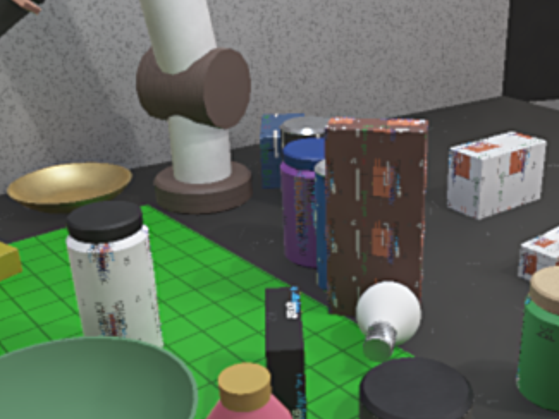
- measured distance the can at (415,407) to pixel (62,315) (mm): 381
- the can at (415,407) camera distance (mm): 500
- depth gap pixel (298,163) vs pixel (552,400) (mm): 213
